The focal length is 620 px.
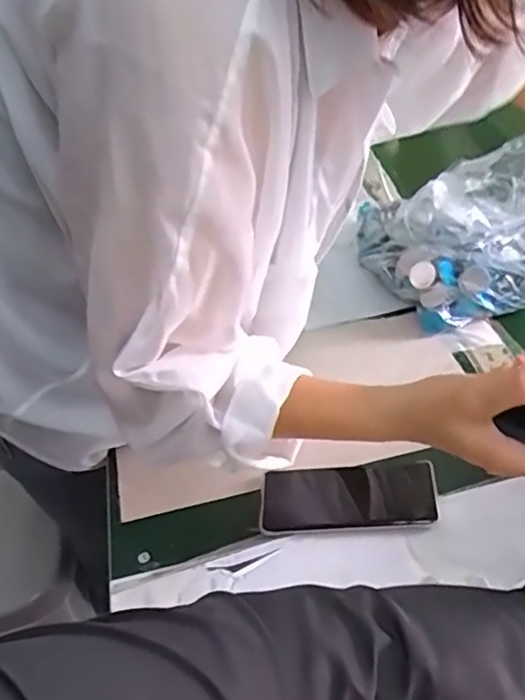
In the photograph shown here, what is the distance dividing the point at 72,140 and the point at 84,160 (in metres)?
0.014

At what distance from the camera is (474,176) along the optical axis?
2.470 ft

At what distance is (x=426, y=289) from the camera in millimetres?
721

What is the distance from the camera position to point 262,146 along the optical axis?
36.8 cm

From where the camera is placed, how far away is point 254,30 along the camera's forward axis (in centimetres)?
32.8

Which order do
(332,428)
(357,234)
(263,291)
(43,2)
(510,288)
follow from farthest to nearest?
(357,234)
(510,288)
(263,291)
(332,428)
(43,2)

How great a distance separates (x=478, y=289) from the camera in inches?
27.92

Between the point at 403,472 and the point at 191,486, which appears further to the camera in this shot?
the point at 403,472

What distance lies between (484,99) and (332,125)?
0.302 meters

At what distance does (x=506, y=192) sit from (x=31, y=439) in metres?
0.597

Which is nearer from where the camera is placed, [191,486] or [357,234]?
[191,486]

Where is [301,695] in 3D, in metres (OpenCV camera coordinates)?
(0.015, 0.129, 0.210)

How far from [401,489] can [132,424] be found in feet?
1.860

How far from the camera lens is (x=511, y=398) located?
32.5 centimetres

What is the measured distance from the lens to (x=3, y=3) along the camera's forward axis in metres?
0.416

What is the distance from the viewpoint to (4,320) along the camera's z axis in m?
0.566

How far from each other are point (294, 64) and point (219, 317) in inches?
5.64

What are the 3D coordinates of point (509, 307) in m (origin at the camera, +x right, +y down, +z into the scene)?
(0.288, -0.042, 0.730)

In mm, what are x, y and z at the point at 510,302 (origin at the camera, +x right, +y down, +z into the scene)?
(286, -47, 723)

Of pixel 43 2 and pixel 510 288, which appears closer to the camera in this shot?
pixel 43 2

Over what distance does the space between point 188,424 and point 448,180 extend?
46.7 centimetres

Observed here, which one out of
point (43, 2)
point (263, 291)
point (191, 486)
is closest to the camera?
point (43, 2)

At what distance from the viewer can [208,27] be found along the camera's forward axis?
1.065 feet
